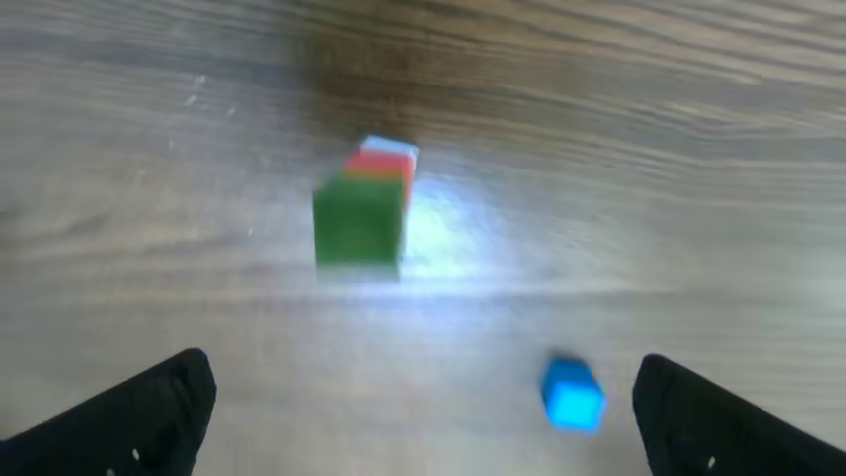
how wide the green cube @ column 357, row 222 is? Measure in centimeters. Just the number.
2.7

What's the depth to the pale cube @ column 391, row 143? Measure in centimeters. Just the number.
21.9

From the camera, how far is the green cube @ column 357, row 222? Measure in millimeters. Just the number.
130

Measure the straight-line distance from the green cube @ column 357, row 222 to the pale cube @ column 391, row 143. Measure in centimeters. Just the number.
9.9

